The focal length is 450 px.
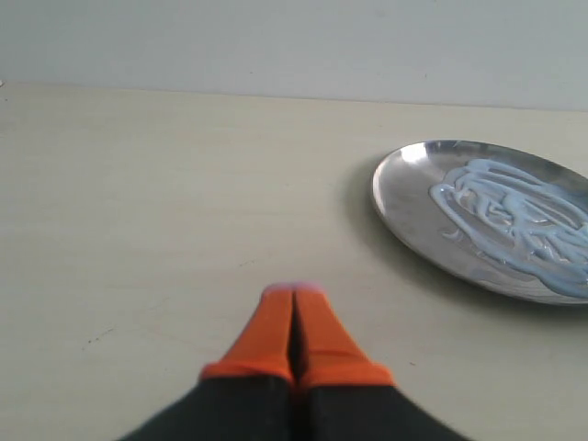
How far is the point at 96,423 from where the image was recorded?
26.0 cm

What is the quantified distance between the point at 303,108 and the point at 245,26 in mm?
133

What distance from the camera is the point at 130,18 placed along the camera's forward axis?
59.8cm

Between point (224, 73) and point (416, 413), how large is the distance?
0.625 meters

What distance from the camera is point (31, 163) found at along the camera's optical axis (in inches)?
18.71

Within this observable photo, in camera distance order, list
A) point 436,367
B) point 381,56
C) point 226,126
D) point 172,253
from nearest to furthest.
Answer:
point 436,367
point 172,253
point 226,126
point 381,56

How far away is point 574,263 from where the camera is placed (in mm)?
402

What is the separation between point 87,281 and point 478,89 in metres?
0.583

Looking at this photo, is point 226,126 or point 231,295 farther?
point 226,126

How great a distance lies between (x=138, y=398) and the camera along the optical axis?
0.897 feet

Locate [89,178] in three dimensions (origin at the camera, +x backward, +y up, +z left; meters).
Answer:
(-0.459, 0.022, 0.204)

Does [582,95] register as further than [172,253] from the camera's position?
Yes

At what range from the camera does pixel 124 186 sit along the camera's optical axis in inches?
17.75

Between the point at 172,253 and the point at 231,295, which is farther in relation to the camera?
the point at 172,253

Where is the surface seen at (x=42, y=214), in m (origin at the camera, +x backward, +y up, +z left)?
(-0.408, -0.013, 0.223)

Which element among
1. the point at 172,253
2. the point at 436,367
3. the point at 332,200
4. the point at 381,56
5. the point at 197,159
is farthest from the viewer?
the point at 381,56

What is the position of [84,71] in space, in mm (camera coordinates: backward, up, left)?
(-637, 180, 290)

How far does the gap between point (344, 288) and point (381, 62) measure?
0.398m

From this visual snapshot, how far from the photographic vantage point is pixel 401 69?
650 millimetres

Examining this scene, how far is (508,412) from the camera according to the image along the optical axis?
11.13 inches

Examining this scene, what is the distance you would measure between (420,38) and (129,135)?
15.96 inches

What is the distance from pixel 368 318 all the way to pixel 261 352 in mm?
266

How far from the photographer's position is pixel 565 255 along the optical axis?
16.12 inches
